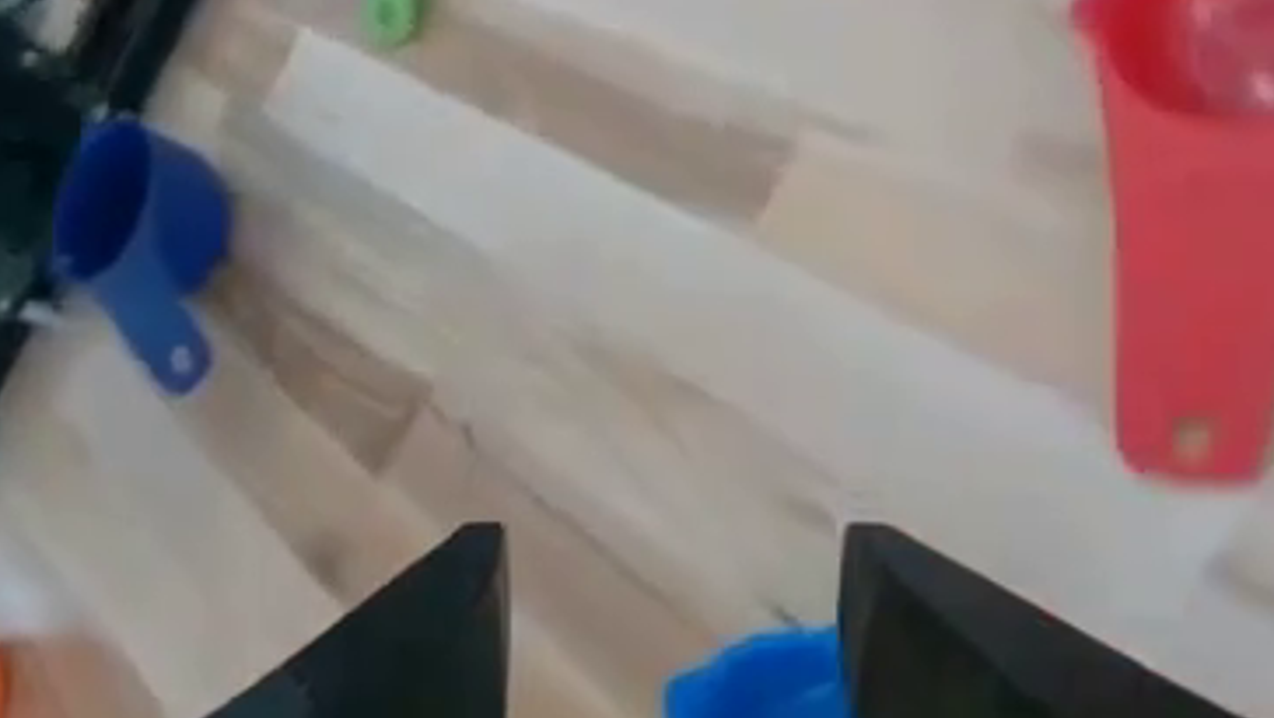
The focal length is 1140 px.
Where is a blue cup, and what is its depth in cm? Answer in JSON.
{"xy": [148, 229], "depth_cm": 46.5}
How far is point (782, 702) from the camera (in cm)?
27.5
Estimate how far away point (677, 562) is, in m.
0.319
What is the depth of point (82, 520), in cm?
51.9
